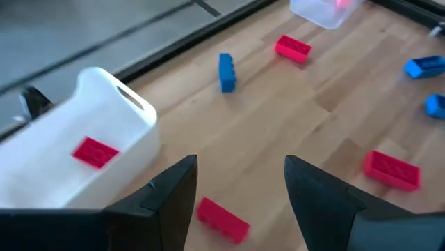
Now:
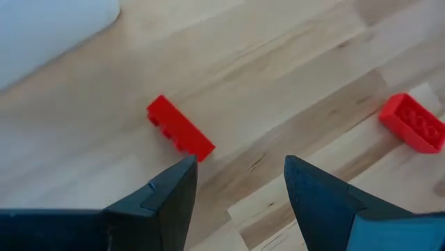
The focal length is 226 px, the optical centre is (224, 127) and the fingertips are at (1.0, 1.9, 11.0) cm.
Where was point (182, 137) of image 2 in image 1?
[224, 223]
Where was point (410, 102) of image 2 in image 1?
[380, 156]
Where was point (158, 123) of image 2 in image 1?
[205, 218]
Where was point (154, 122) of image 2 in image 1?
[201, 219]
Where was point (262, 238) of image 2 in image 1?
out of view
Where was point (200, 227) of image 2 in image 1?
out of view
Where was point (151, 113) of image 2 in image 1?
[199, 212]
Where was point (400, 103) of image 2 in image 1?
[373, 158]
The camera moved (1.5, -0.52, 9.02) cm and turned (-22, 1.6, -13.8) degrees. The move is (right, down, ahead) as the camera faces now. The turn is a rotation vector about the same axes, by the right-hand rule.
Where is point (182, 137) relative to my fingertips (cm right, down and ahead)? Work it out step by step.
Match in image 1: (224, 223)
Lens distortion: small
With the camera's turn undone = (224, 223) rotated by (22, -1.6, 13.8) degrees = (207, 129)
Shift in x = 207 − 182 = 25 px
Pixels from centre = 207 − 224 = -17 px
Depth = (focal length × move right − pixels from centre × move ahead) / shift = (226 × 1.5 − (-17) × 9.02) / 25 = (339 − (-153.34)) / 25 = 492.34 / 25 = 19.7 cm
Right of the camera = (x − centre x) × depth / focal length = (182 − 224) × 19.7 / 226 = -3.7 cm
Down from the camera = (y − centre y) × depth / focal length = (137 − 127) × 19.7 / 226 = 0.9 cm
Offset = (right, down, depth) − fingertips = (-3.7, 0.9, 19.7) − (1.0, 1.9, 11.0) = (-4.7, -1.0, 8.7) cm
Between the fingers? no
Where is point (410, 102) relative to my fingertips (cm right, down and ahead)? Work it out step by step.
Match in image 1: (380, 156)
Lens distortion: small
With the camera's turn undone = (380, 156) rotated by (22, -1.6, 13.8) degrees = (369, 105)
Shift in x = 369 − 410 = -41 px
Pixels from centre = 369 − 224 = 145 px
Depth = (focal length × move right − pixels from centre × move ahead) / shift = (226 × 1.5 − 145 × 9.02) / (-41) = (339 − 1307.9) / (-41) = -968.9 / (-41) = 23.6 cm
Right of the camera ≈ 19.8 cm
Down from the camera ≈ -2.6 cm
Offset = (right, down, depth) − fingertips = (19.8, -2.6, 23.6) − (1.0, 1.9, 11.0) = (18.8, -4.5, 12.6) cm
Between the fingers? no
